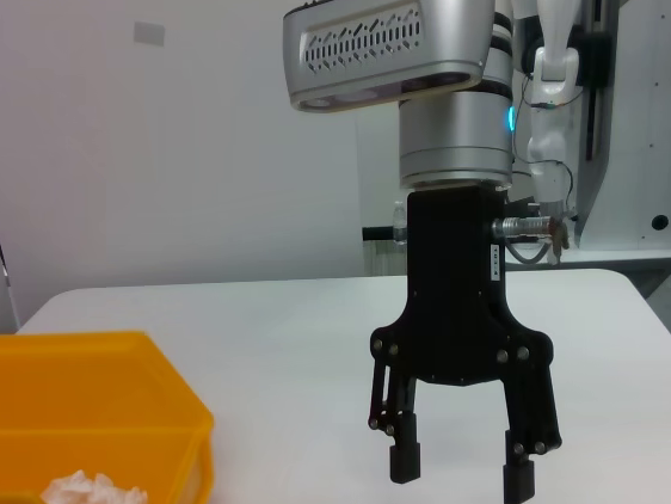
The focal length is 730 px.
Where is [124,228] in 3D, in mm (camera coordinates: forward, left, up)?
(788, 228, 25)

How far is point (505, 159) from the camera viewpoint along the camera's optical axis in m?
0.339

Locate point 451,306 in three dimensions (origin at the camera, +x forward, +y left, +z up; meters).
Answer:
(0.341, -0.054, -0.025)

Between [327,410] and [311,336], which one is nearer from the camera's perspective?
[327,410]

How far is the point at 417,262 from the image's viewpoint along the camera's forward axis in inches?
13.70

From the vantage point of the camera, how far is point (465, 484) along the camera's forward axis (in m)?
0.460

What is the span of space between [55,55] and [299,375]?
404 millimetres

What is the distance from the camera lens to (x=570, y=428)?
0.505 meters

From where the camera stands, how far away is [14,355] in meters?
0.418

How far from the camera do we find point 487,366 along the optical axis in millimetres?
335

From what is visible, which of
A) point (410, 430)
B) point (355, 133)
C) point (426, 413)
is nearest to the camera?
point (410, 430)

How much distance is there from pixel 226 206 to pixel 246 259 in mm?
66

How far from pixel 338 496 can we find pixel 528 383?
0.178 meters

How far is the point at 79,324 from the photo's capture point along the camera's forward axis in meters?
0.707

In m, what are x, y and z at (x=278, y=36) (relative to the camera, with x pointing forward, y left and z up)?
(0.713, 0.056, 0.212)

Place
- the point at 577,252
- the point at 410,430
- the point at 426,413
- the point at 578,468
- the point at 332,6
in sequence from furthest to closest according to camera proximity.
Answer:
the point at 577,252
the point at 426,413
the point at 578,468
the point at 410,430
the point at 332,6

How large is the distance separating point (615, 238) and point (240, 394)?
162.3 centimetres

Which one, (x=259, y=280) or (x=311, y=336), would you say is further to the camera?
(x=259, y=280)

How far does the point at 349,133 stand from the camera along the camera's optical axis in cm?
75.3

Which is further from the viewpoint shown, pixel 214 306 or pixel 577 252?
pixel 577 252

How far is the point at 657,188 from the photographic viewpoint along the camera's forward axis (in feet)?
6.279

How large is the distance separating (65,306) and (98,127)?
0.613ft

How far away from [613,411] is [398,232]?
7.469ft
